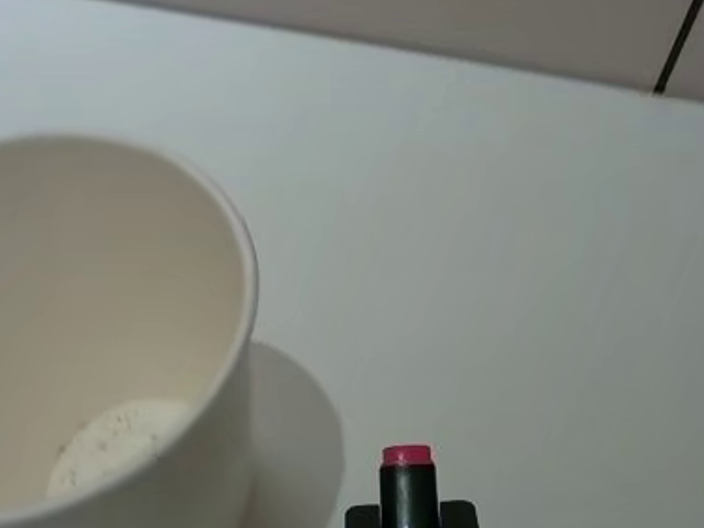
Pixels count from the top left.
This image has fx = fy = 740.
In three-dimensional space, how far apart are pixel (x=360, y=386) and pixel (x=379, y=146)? I get 11.4 centimetres.
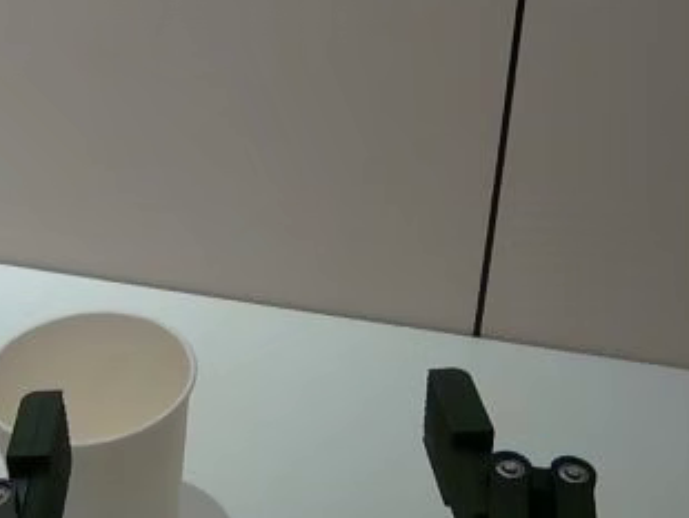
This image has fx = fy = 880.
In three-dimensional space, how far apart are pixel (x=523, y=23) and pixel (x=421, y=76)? I get 6.3 centimetres.
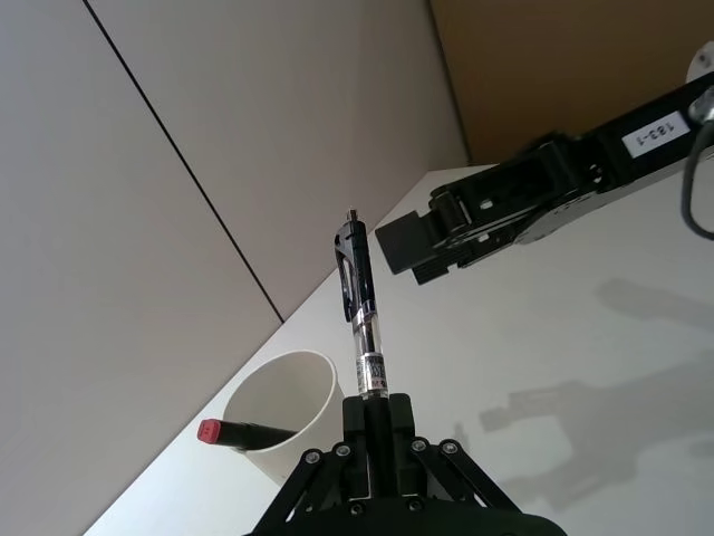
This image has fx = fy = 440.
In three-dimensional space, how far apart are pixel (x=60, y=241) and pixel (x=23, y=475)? I get 20.4 centimetres.
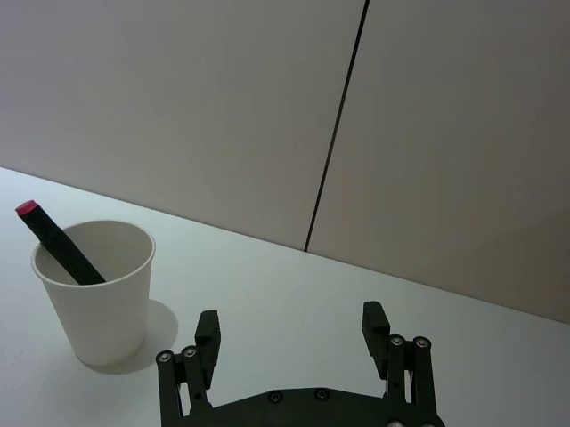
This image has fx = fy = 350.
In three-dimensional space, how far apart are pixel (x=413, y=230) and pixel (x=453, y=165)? I get 9.8 centimetres.
